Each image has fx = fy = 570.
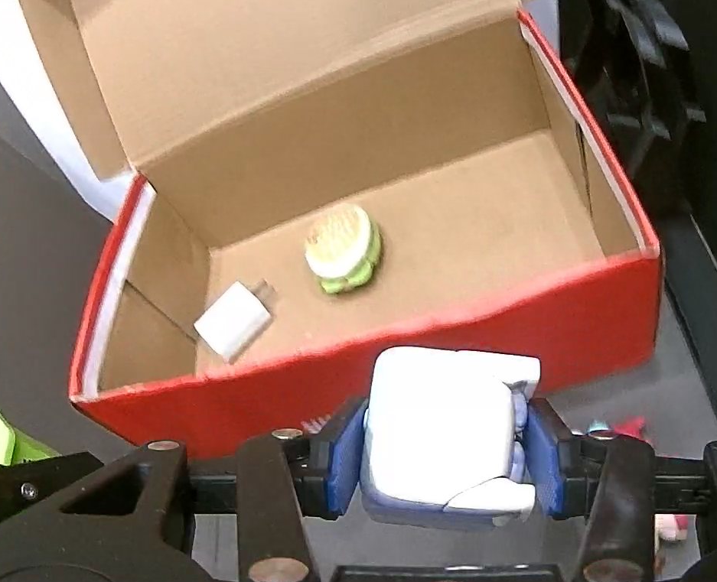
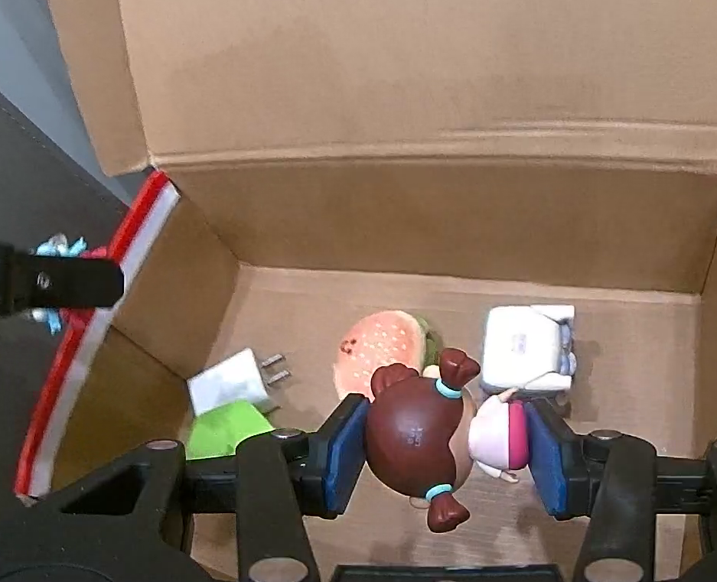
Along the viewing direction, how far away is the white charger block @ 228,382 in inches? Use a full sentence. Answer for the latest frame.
The estimated depth of the white charger block @ 228,382 from the camera is 12.4 inches.
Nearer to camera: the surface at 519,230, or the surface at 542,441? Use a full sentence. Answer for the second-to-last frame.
From the camera's viewpoint, the closer of the surface at 519,230 and the surface at 542,441 is the surface at 542,441.
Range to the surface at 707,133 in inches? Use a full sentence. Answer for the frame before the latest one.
The surface at 707,133 sits 9.7 inches from the camera.
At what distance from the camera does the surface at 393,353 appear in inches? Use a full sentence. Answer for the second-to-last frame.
Seen from the camera, the surface at 393,353 lies at a depth of 5.1 inches.
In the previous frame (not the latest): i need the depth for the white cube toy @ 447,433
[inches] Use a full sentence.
The z-distance from the camera to the white cube toy @ 447,433 is 4.7 inches.
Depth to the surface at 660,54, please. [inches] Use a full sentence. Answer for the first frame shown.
The surface at 660,54 has a depth from the camera of 8.7 inches.
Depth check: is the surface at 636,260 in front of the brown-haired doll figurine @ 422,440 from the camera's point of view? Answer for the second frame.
no
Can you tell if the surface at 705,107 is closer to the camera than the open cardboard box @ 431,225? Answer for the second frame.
yes
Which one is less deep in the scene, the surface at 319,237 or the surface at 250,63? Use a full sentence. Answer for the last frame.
Between the surface at 319,237 and the surface at 250,63, the one more in the foreground is the surface at 250,63.
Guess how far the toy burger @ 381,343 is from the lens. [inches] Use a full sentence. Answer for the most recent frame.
Looking through the camera, the toy burger @ 381,343 is about 11.1 inches away.
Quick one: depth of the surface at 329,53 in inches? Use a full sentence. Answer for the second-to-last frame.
From the lens, the surface at 329,53 is about 13.5 inches away.
